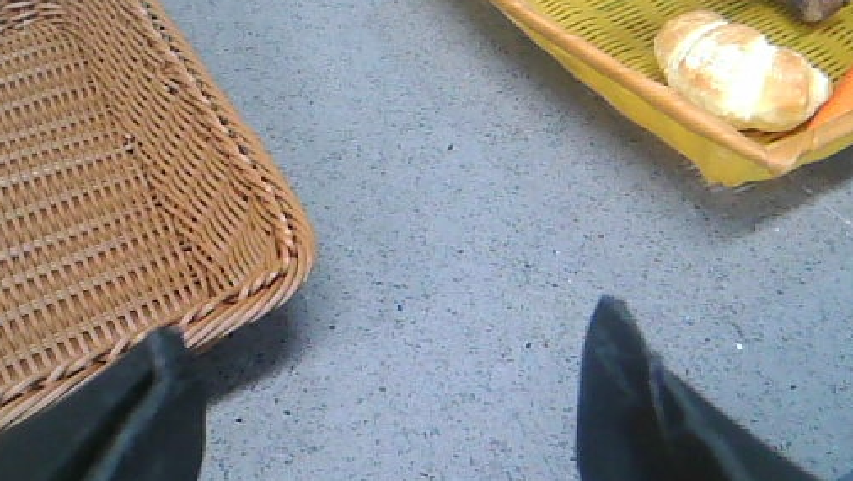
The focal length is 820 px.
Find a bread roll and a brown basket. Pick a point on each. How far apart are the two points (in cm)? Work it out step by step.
Bread roll: pixel (754, 83), depth ≈ 42.9 cm
Brown basket: pixel (76, 198), depth ≈ 41.0 cm
Gap across the image ≈ 34.7 cm
Depth gap = 42.9 − 41.0 = 1.9 cm
Distance = √(gap across the image² + depth gap²) = √(34.7² + 1.9²) = 34.8 cm
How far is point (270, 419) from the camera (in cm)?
34.4
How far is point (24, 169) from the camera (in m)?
0.423
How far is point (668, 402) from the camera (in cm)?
9.2
